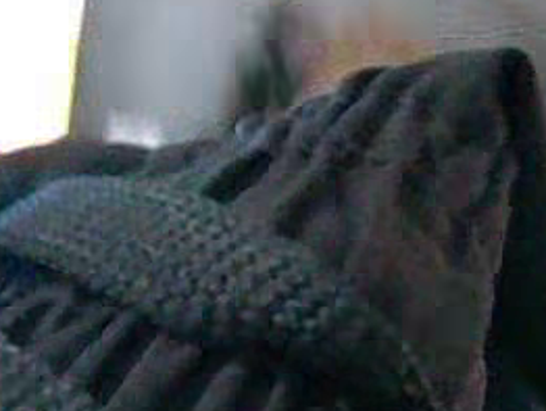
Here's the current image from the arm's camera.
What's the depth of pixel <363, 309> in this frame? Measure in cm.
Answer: I'd say 6.1 cm.
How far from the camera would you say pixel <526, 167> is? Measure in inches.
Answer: About 3.6 in.
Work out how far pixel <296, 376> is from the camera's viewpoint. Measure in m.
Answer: I'd say 0.062 m.
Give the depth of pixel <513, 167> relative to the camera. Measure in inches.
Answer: The depth is 3.5 in.
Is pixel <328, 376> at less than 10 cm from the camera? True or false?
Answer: true
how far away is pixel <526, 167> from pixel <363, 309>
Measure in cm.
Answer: Straight line: 3.9 cm.
